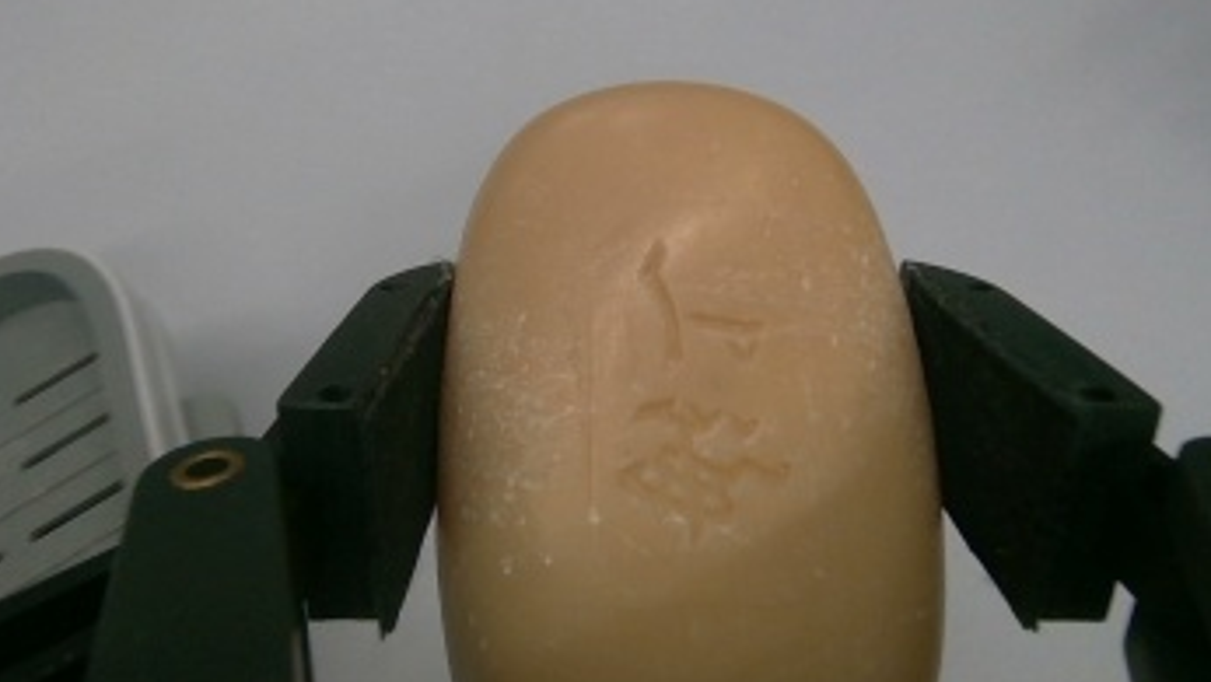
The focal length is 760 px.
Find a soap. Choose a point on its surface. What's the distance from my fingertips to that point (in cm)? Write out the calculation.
Where the fingertips would meet: pixel (660, 323), depth ≈ 11.4 cm
Soap: pixel (691, 519), depth ≈ 6.9 cm
Ahead = object depth − fingertip depth = 6.9 − 11.4 = -4.5 cm
Right of the fingertips ≈ -0.1 cm
Down from the fingertips ≈ 1.5 cm
Distance = √(ahead² + right² + down²) = √((-4.5)² + (-0.1)² + 1.5²) = 4.7 cm
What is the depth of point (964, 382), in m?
0.080
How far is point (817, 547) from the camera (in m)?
0.070
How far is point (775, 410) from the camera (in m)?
0.074
